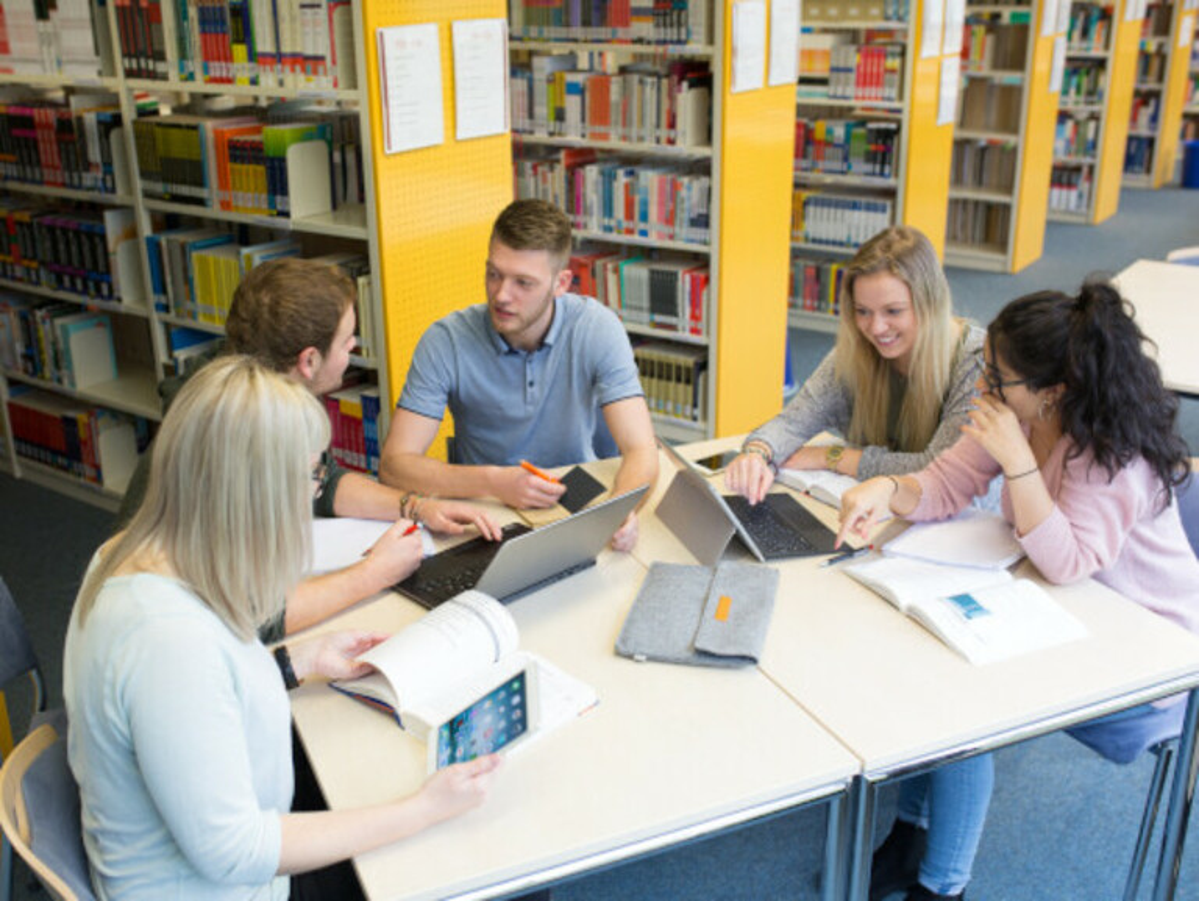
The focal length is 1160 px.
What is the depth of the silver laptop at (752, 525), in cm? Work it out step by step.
Endpoints: (662, 444), (797, 559)
True size ≈ 33.1 cm
Size in pixels = sqrt((797 - 662)^2 + (559 - 444)^2) = 177 px
Distance from the camera = focal length * true size / size in pixels = 1160 * 33.1 / 177 = 216.9 cm
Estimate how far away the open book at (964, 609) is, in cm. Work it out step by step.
Endpoints: (858, 582), (1070, 613)
True size ≈ 34.9 cm
Size in pixels = sqrt((1070 - 858)^2 + (613 - 582)^2) = 214 px
Distance from the camera = focal length * true size / size in pixels = 1160 * 34.9 / 214 = 189.2 cm
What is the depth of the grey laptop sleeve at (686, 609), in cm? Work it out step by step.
Endpoints: (627, 614), (772, 614)
True size ≈ 23.4 cm
Size in pixels = 772 - 627 = 145 px
Distance from the camera = focal length * true size / size in pixels = 1160 * 23.4 / 145 = 187.2 cm
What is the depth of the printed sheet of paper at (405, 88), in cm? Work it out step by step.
Endpoints: (407, 24), (416, 150)
True size ≈ 33.8 cm
Size in pixels = sqrt((416 - 407)^2 + (150 - 24)^2) = 126 px
Distance from the camera = focal length * true size / size in pixels = 1160 * 33.8 / 126 = 311.2 cm
